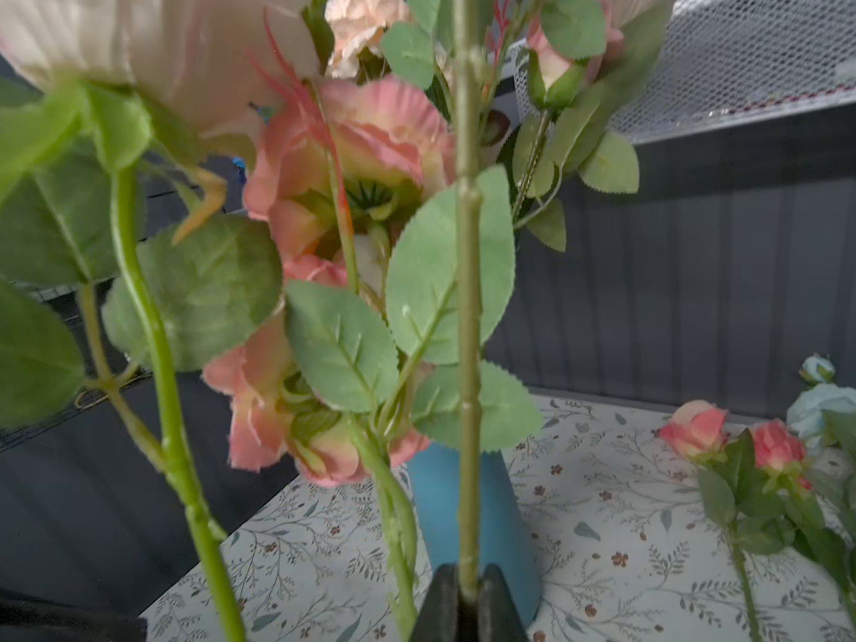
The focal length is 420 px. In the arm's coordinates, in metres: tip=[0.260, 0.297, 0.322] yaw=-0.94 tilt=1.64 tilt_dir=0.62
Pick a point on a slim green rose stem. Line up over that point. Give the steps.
Slim green rose stem: pixel (207, 533)
Where the gripper would land: below the image
Error right in the image ≈ -0.060 m
Error up in the image ≈ 0.011 m
Image right, in the arm's axes = (cos(yaw), sin(yaw)) = (cos(-0.94), sin(-0.94)) = (0.590, -0.808)
Image up, in the arm's axes = (-sin(yaw), cos(yaw)) = (0.808, 0.590)
Move = error right * image right + error up * image up = -0.060 * (0.590, -0.808) + 0.011 * (0.808, 0.590) = (-0.027, 0.055) m
New position = tip + move = (0.260, 0.297) + (-0.027, 0.055) = (0.233, 0.352) m
Distance to move = sqrt((-0.027)^2 + 0.055^2) = 0.061 m
Already lined up (within 0.02 m)? 0.061 >= 0.02, so no
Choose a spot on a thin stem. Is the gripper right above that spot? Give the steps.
Thin stem: pixel (738, 553)
Where the gripper would land: below the image
Error right in the image ≈ 0.198 m
Error up in the image ≈ 0.227 m
Image right, in the arm's axes = (cos(yaw), sin(yaw)) = (cos(-0.94), sin(-0.94)) = (0.590, -0.808)
Image up, in the arm's axes = (-sin(yaw), cos(yaw)) = (0.808, 0.590)
Move = error right * image right + error up * image up = 0.198 * (0.590, -0.808) + 0.227 * (0.808, 0.590) = (0.300, -0.026) m
New position = tip + move = (0.260, 0.297) + (0.300, -0.026) = (0.560, 0.271) m
Distance to move = sqrt(0.300^2 + (-0.026)^2) = 0.301 m
Lined up (within 0.02 m)? 0.301 >= 0.02, so no
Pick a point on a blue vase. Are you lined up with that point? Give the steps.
Blue vase: pixel (506, 543)
Where the gripper would land: below the image
Error right in the image ≈ -0.011 m
Error up in the image ≈ 0.196 m
Image right, in the arm's axes = (cos(yaw), sin(yaw)) = (cos(-0.94), sin(-0.94)) = (0.590, -0.808)
Image up, in the arm's axes = (-sin(yaw), cos(yaw)) = (0.808, 0.590)
Move = error right * image right + error up * image up = -0.011 * (0.590, -0.808) + 0.196 * (0.808, 0.590) = (0.152, 0.125) m
New position = tip + move = (0.260, 0.297) + (0.152, 0.125) = (0.412, 0.422) m
Distance to move = sqrt(0.152^2 + 0.125^2) = 0.197 m
Lined up (within 0.02 m)? 0.197 >= 0.02, so no
